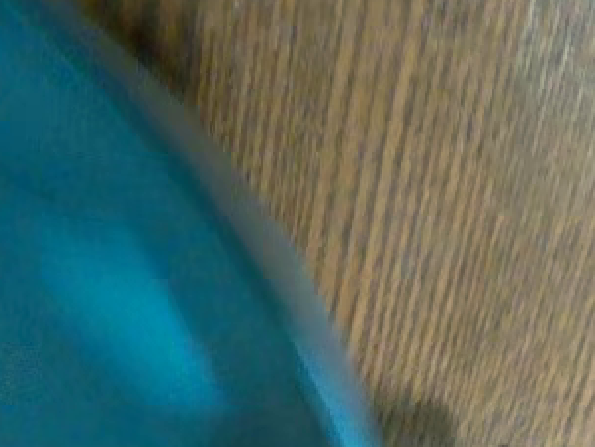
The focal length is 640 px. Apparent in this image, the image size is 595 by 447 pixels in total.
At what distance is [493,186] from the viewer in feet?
0.315

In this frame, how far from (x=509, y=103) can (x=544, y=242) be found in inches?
0.88

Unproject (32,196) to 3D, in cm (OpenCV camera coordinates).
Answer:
(-3.9, -0.4, 10.6)

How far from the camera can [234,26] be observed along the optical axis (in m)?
0.102

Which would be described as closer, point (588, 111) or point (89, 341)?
point (588, 111)

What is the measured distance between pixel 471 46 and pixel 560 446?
0.068 metres

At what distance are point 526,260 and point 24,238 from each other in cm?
7.9

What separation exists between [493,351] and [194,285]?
49 mm

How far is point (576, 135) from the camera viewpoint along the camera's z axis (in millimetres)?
91

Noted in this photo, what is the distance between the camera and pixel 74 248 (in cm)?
10.7

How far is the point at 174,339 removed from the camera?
105 millimetres

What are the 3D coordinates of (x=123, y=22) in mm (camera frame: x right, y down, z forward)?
(-26, -31, 107)

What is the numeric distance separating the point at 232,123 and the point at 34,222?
0.034m

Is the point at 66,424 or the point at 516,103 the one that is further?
the point at 66,424

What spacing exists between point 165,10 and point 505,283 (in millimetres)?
68

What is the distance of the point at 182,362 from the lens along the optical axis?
10.6cm

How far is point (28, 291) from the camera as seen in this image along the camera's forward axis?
0.367 feet

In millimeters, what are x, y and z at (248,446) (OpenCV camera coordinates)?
(-8, 36, 105)

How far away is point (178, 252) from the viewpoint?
3.96 inches

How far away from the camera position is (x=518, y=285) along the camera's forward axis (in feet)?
0.324
